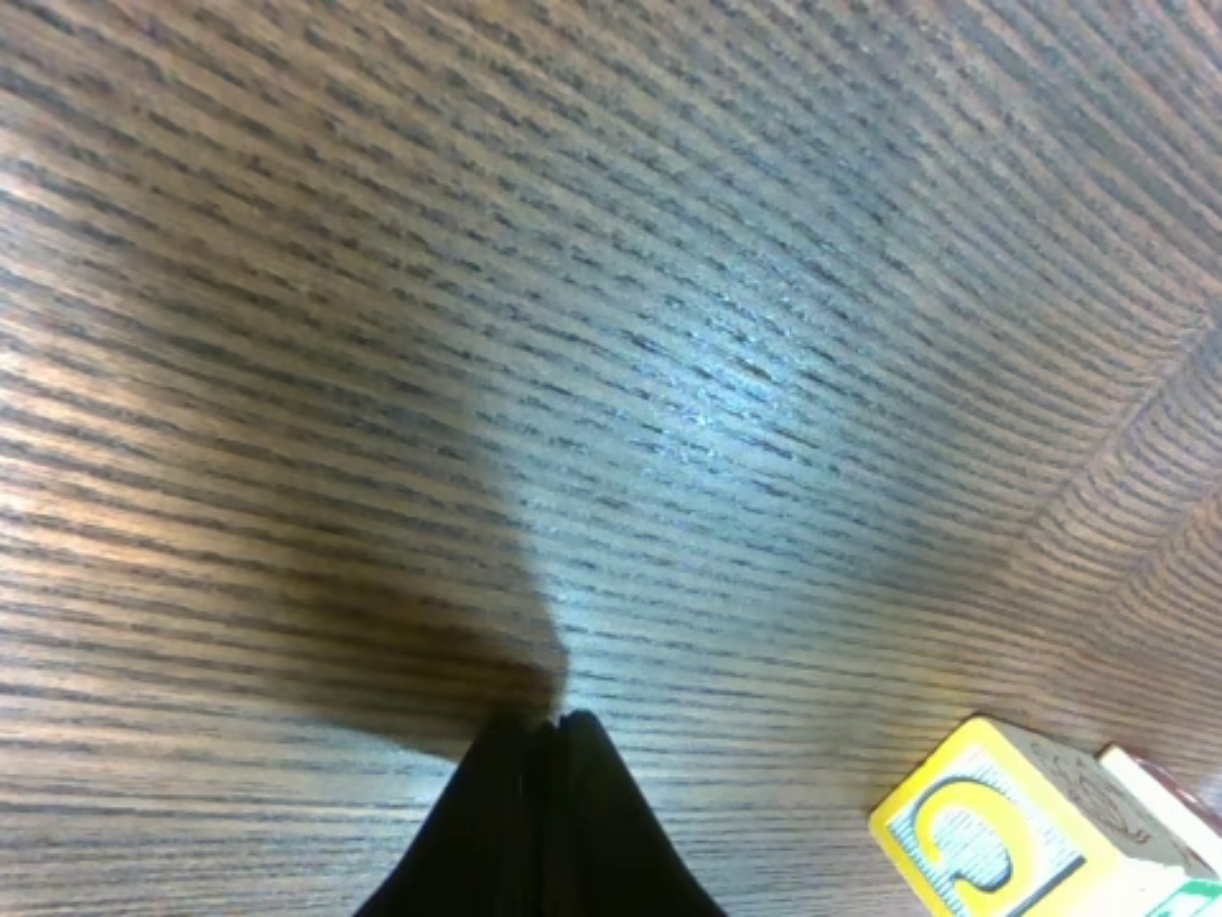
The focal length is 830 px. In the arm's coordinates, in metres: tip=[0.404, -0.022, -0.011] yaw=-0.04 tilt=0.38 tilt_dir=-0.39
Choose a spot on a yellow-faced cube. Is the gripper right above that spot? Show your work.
Yellow-faced cube: pixel (1014, 836)
Spot straight below the gripper: (531, 723)
Error right in the image ≈ 0.076 m
Error up in the image ≈ -0.040 m
Image right, in the arm's axes = (cos(yaw), sin(yaw)) = (cos(-0.04), sin(-0.04)) = (0.999, -0.040)
Image up, in the arm's axes = (-sin(yaw), cos(yaw)) = (0.040, 0.999)
Move = error right × image right + error up × image up = 0.076 × (0.999, -0.040) + (-0.040) × (0.040, 0.999) = (0.074, -0.043) m
Target = tip + move = (0.404, -0.022) + (0.074, -0.043) = (0.478, -0.065) m
Distance to move = √(0.074² + (-0.043)²) = 0.086 m
Lined up (within 0.02 m)? 0.086 ≥ 0.02, so no
